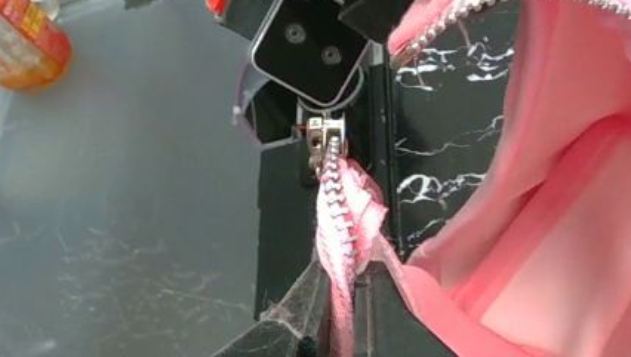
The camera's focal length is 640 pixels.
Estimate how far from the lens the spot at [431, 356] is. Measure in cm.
Approximately 8.3 centimeters
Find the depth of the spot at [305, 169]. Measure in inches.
Approximately 23.0 inches
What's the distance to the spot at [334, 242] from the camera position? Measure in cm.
Approximately 12.4 centimeters
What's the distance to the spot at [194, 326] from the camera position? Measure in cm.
Approximately 54.8 centimeters
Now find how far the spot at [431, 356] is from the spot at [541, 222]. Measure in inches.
Approximately 12.0 inches
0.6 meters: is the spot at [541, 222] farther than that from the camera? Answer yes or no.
No
